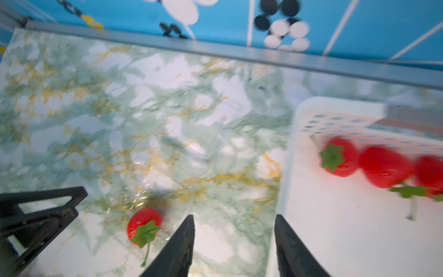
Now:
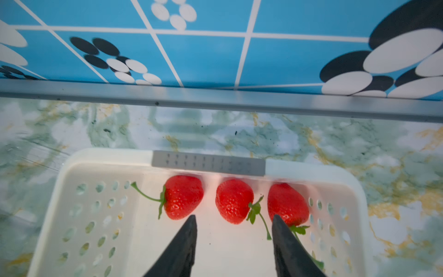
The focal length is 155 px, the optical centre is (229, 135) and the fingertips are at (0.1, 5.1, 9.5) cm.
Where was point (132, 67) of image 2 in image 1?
[293, 30]
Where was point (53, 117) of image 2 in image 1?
[213, 72]
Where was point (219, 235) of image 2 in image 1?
[366, 199]
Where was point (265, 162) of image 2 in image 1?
out of view
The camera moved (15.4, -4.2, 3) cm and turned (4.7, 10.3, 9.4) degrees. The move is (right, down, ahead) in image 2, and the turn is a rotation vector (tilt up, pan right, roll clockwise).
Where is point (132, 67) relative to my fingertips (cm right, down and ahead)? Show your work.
Same point in image 1: (293, 30)
Lens distortion: small
With the camera's turn undone = (293, 30) rotated by (-4.7, -10.3, -9.4) degrees = (245, 46)
Parallax in x = 245 - 132 = 113 px
Pixels from centre = 245 - 229 = 16 px
Depth = (focal length · move right - pixels from centre · move ahead) / parallax = (155 · 15.4 - 16 · 3) / 113 = (2387 - 48) / 113 = 2339 / 113 = 20.7 cm
Right of the camera ≈ -13.0 cm
Down from the camera ≈ -8.6 cm
Offset = (right, down, depth) - fingertips = (-13.0, -8.6, 20.7) - (0.1, 5.1, 9.5) = (-13.1, -13.7, 11.2) cm
Between the fingers? no
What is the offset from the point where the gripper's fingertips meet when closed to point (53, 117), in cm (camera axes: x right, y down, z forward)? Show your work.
Same point in image 1: (213, 72)
Lens distortion: small
With the camera's turn undone = (213, 72) rotated by (-4.7, -10.3, -9.4) degrees = (176, 90)
Parallax in x = 176 - 53 = 123 px
Pixels from centre = 176 - 229 = -53 px
Depth = (focal length · move right - pixels from centre · move ahead) / parallax = (155 · 15.4 - (-53) · 3) / 123 = (2387 - (-159)) / 123 = 2546 / 123 = 20.7 cm
Right of the camera ≈ -23.6 cm
Down from the camera ≈ -2.2 cm
Offset = (right, down, depth) - fingertips = (-23.6, -2.2, 20.7) - (0.1, 5.1, 9.5) = (-23.7, -7.3, 11.2) cm
Between the fingers? no
